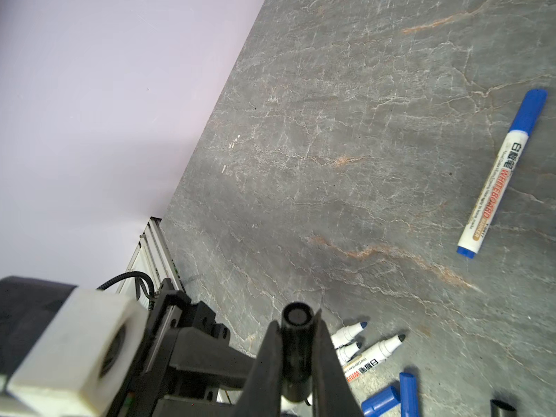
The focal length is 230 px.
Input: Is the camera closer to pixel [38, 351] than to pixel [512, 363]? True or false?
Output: true
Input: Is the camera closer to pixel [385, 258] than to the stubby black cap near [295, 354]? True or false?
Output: false
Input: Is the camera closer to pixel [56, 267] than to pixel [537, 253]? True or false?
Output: false
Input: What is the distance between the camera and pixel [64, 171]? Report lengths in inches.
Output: 20.9
